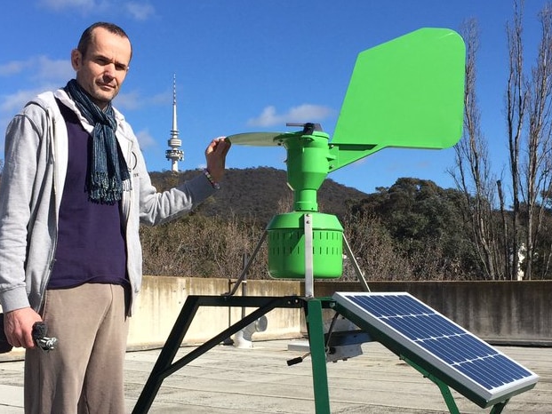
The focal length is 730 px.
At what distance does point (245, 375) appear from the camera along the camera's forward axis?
26.7 ft

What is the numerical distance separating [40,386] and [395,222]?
104 ft

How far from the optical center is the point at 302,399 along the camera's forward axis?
20.6ft

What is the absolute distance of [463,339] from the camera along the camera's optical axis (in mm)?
2759

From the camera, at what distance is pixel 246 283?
1288cm

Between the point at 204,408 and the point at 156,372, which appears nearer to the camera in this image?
the point at 156,372

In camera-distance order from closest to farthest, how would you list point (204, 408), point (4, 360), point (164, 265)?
1. point (204, 408)
2. point (4, 360)
3. point (164, 265)

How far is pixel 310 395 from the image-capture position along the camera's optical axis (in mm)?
6502

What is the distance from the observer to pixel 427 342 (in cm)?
237

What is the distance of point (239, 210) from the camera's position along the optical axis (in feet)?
148

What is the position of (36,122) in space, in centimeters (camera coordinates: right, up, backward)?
(-70, 25, -215)

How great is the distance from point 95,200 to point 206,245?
21169 mm

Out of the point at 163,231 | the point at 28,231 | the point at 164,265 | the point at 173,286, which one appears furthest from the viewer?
the point at 163,231

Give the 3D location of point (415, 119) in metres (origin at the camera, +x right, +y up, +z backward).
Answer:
(0.56, 0.35, -2.93)

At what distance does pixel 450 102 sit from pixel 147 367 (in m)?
6.71

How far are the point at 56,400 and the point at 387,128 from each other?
5.23 feet

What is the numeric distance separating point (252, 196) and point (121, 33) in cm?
4809

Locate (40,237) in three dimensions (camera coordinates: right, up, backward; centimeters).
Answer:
(-68, -9, -211)

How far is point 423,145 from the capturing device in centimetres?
292

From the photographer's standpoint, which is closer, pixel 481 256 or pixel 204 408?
pixel 204 408

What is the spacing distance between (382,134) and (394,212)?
3183 centimetres

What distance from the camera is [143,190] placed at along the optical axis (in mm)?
2636

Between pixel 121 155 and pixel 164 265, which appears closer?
pixel 121 155
